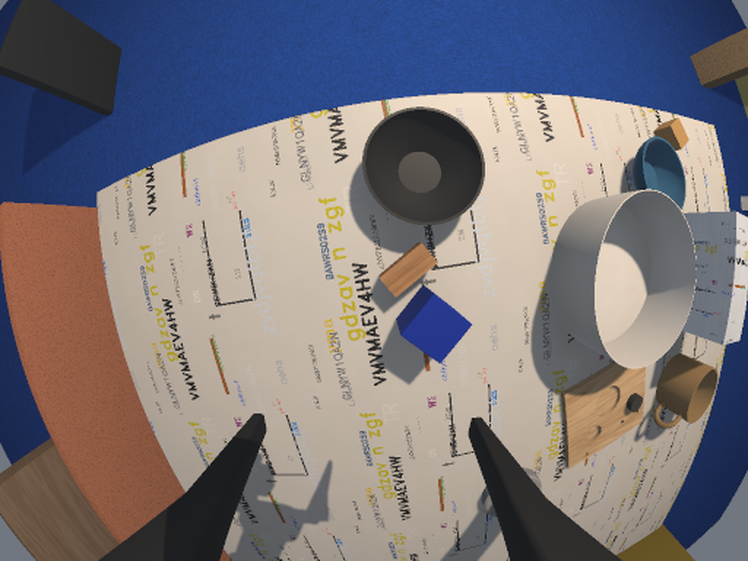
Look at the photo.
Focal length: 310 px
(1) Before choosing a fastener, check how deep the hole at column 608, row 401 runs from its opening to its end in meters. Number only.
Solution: 0.006
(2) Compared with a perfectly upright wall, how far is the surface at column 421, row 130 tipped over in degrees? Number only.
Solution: 44
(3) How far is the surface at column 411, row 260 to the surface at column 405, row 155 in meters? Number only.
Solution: 0.109
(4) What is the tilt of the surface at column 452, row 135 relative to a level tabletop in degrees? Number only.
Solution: 50
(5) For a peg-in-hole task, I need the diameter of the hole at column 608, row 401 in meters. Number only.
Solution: 0.049
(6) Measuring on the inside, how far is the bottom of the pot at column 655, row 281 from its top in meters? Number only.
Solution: 0.082
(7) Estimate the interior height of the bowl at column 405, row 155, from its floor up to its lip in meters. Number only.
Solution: 0.036
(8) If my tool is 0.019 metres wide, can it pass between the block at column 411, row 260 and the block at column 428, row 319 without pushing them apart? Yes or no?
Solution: no
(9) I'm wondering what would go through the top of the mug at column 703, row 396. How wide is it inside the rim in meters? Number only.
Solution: 0.088
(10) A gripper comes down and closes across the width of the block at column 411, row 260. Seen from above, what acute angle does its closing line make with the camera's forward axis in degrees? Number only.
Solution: 40
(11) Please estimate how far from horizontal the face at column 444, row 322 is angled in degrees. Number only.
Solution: 0
